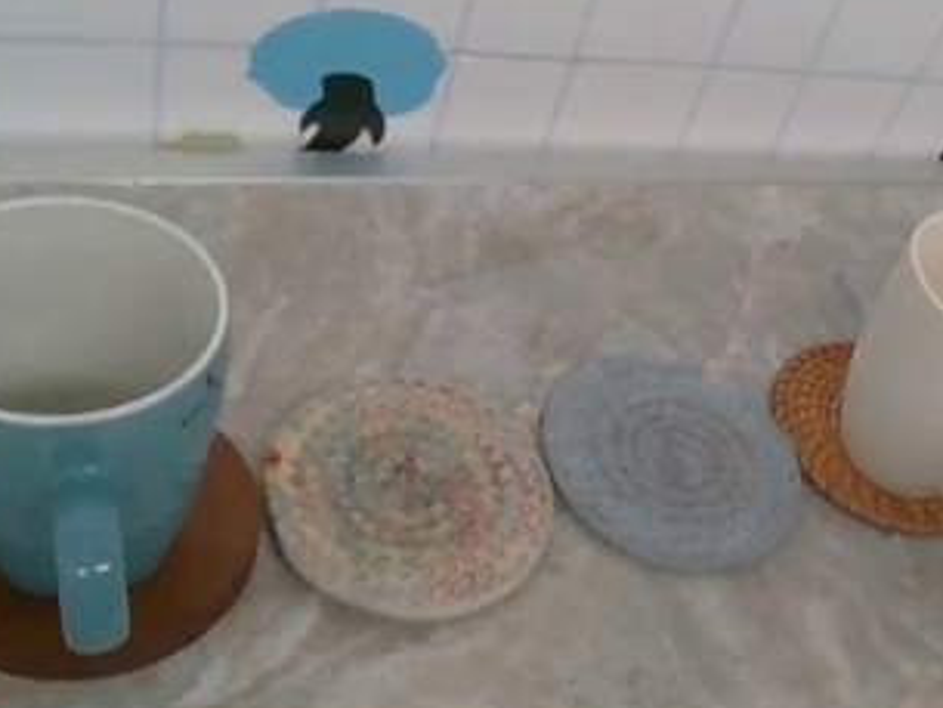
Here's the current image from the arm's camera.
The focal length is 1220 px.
Is the grey coaster @ column 669, row 462 slimmer than 0.04 metres? Write 1 for yes and 0 for no. -> 0
Determine whether the grey coaster @ column 669, row 462 must move left or right to become horizontally centred in the image. -> left
